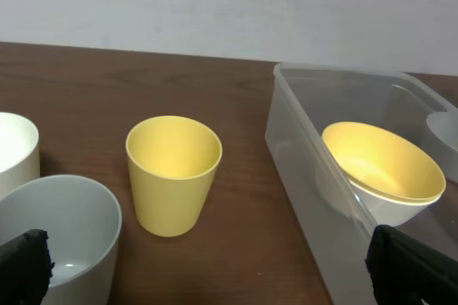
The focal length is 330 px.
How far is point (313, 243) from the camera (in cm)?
28.9
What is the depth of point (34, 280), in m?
0.09
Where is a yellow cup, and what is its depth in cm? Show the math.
Pixel: (174, 147)
Opposite edges: (174, 116), (174, 235)
Apparent span = 235 − 116 = 119 px
Actual span ≈ 10.3 cm
Distance = focal length × actual span ÷ apparent span = 330 × 10.3 ÷ 119 = 28.6 cm
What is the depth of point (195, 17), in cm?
57.0
